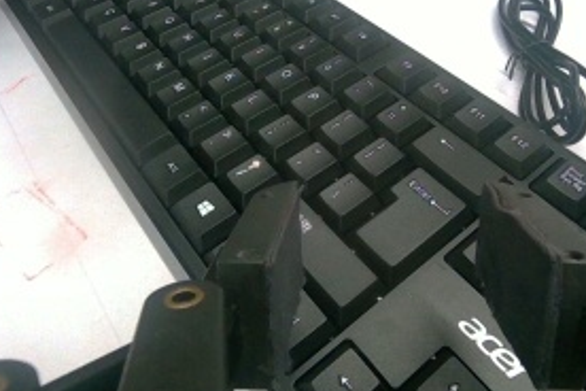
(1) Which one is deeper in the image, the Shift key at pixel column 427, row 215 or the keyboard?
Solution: The keyboard.
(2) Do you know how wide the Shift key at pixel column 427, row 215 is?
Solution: Around 2 cm.
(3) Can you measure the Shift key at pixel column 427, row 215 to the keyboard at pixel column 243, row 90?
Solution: Around 9 cm.
